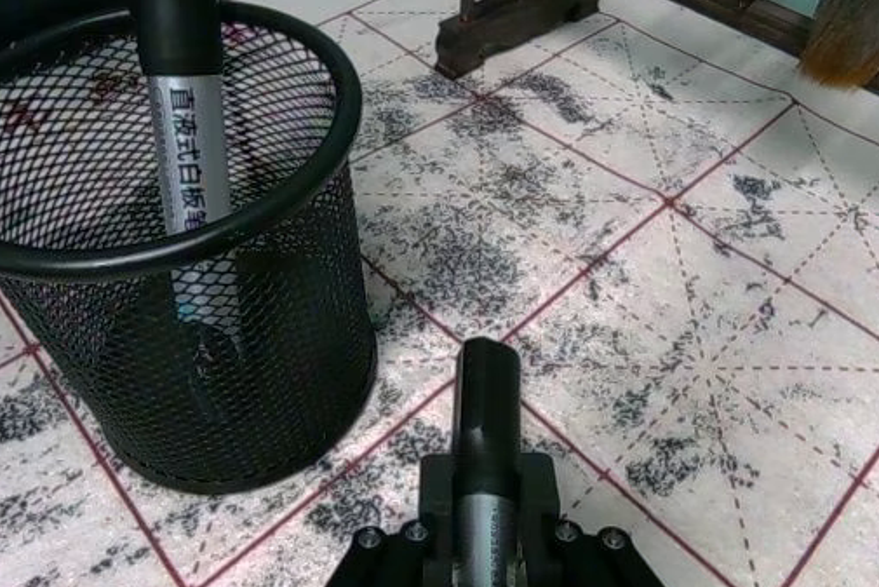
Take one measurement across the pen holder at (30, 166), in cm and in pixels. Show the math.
Real span ≈ 12.6 cm
Opposite edges: (41, 35), (361, 406)
Apparent span = sqrt((361 - 41)^2 + (406 - 35)^2) = 490 px
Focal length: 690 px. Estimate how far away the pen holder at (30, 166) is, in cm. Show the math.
Distance = focal length * real span / apparent span = 690 * 12.6 / 490 = 17.7 cm
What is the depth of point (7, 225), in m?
0.163
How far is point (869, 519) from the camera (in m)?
0.183
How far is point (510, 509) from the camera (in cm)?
15.6
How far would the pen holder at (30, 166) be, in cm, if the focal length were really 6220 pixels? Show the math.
Distance = focal length * real span / apparent span = 6220 * 12.6 / 490 = 159.9 cm
